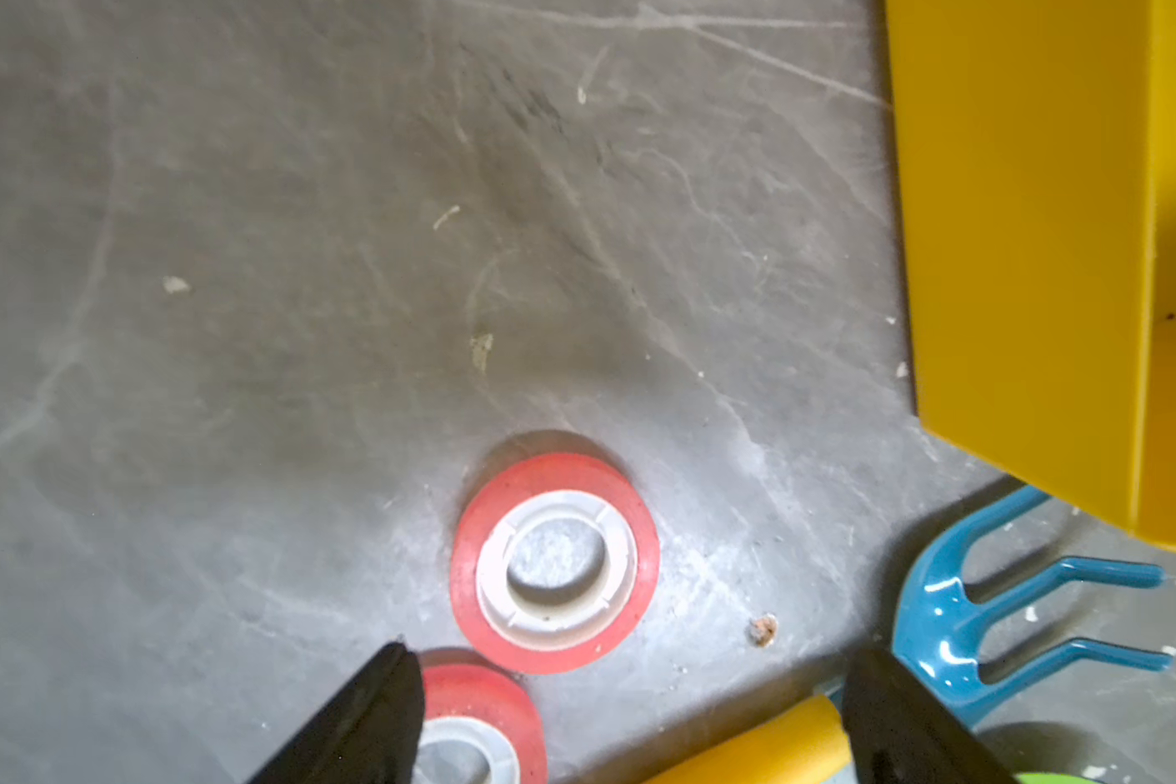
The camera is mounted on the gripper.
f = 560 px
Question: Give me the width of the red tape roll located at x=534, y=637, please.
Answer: I'd say 2.1in.

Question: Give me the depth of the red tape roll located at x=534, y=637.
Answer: The camera is 5.7in from the red tape roll located at x=534, y=637.

